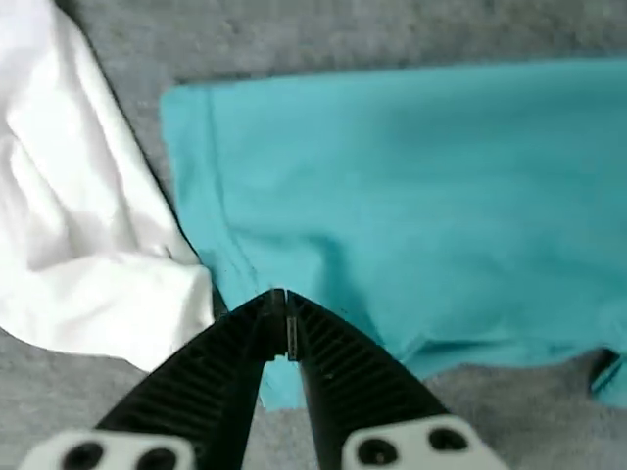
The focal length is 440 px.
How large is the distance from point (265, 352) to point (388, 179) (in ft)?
0.33

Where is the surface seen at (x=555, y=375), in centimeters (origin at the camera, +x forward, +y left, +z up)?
(23.1, -13.1, -7.5)

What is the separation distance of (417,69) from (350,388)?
0.428ft

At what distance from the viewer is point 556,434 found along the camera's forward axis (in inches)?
9.79

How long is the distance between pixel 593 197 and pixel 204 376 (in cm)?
17.8

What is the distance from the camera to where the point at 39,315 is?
0.621 ft

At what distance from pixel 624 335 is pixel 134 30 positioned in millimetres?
244

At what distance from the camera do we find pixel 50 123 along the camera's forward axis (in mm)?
172

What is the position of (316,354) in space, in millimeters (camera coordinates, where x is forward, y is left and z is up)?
(100, -3, -28)

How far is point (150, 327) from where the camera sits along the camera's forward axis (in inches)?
7.23

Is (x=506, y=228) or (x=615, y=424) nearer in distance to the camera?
(x=506, y=228)

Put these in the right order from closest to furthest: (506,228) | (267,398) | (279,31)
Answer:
(279,31) → (506,228) → (267,398)

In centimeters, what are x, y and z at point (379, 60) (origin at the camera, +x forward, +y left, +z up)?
(17.1, -3.0, 6.5)

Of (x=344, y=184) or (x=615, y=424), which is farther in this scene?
(x=615, y=424)

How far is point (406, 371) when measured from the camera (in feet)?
0.30

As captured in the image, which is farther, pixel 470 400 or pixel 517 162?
pixel 470 400

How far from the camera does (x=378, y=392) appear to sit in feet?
0.29

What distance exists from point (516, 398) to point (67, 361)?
0.760 feet

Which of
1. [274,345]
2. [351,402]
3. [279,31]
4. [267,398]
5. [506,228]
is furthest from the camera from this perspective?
[267,398]

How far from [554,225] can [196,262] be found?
158 millimetres

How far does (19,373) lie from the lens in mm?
225

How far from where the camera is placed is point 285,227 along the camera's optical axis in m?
0.20

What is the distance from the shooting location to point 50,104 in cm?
16.9
